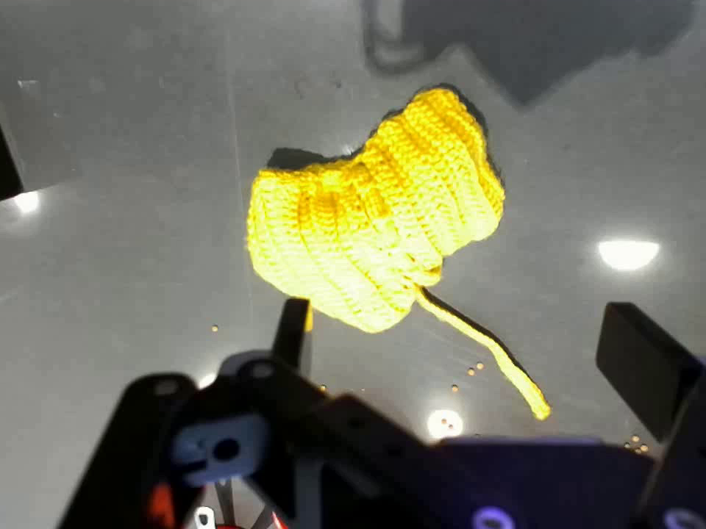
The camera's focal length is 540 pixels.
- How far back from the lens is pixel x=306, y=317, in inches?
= 5.6
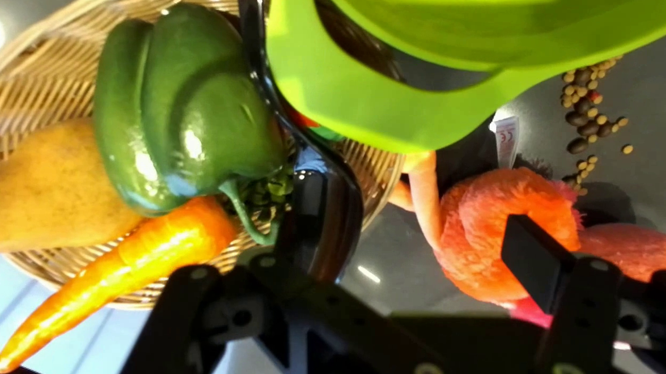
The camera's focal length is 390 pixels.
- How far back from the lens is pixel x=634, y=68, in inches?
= 8.9
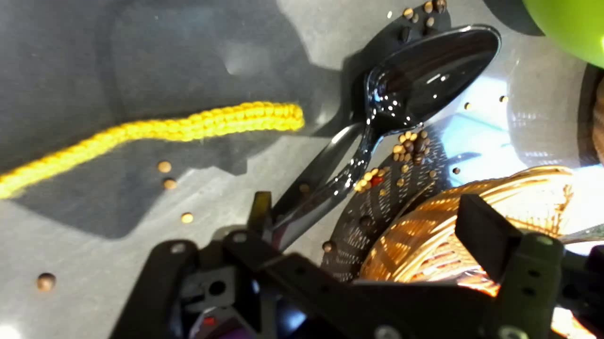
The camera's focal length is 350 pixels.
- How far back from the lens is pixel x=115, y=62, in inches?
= 5.9
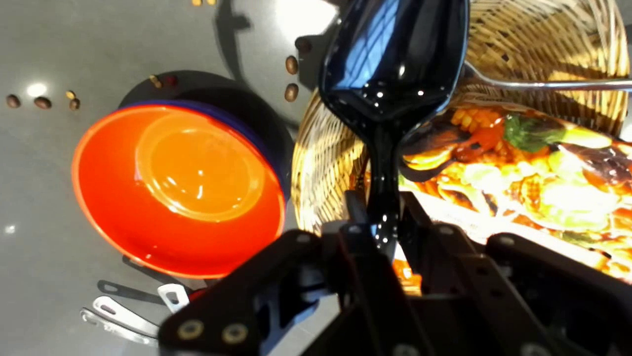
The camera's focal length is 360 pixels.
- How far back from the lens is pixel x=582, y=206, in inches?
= 7.2
